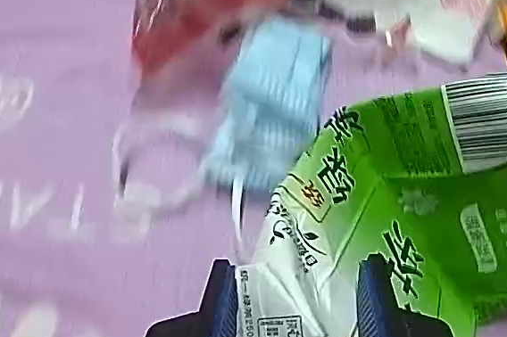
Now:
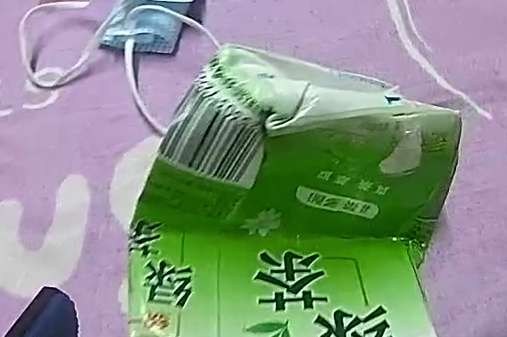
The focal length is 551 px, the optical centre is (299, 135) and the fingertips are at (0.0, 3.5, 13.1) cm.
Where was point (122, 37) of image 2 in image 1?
[231, 176]
